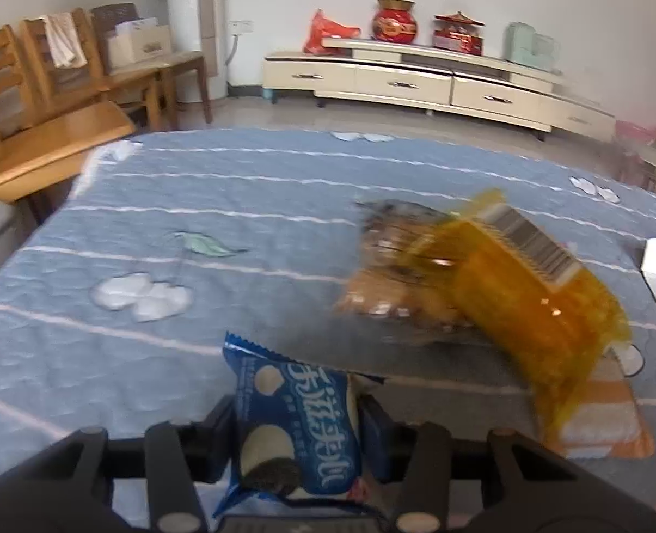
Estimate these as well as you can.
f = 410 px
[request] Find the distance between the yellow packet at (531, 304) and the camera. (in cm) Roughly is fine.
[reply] Approx. 15 centimetres.
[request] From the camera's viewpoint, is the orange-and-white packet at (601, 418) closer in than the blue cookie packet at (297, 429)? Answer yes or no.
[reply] No.
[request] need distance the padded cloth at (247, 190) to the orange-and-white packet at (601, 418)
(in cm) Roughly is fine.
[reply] Approx. 29 centimetres.
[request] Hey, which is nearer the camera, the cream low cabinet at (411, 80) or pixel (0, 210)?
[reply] Pixel (0, 210).
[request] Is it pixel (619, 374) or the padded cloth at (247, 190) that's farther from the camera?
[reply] The padded cloth at (247, 190).
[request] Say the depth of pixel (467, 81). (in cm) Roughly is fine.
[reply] Approx. 204 centimetres.
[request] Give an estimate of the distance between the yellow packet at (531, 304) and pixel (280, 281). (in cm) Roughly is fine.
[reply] Approx. 14 centimetres.
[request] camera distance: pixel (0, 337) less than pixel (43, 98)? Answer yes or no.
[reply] Yes.
